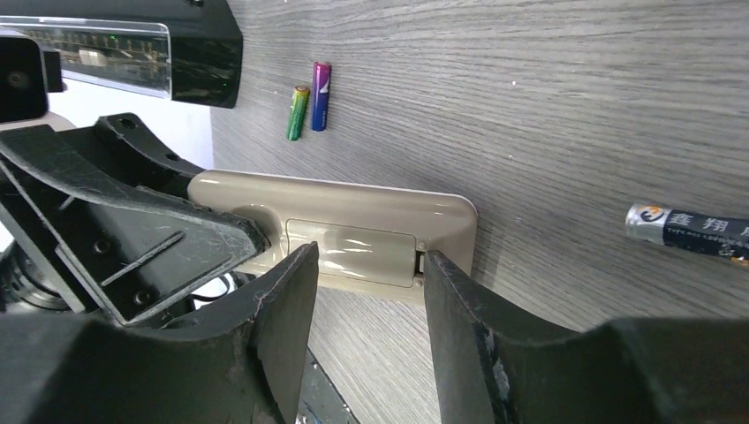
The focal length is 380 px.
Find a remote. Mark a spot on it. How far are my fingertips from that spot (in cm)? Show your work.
Where the fingertips would meet: at (368, 256), depth ≈ 14.9 cm
Remote: at (353, 212), depth ≈ 15.3 cm
Forward = object depth - fingertip depth = 15.3 - 14.9 = 0.4 cm
Right of the fingertips ≈ -0.6 cm
Down from the fingertips ≈ -1.7 cm
Distance = √(forward² + right² + down²) = √(0.4² + (-0.6)² + (-1.7)²) = 1.8 cm
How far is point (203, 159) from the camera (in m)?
0.649
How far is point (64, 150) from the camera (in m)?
0.172
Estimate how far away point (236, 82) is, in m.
0.406
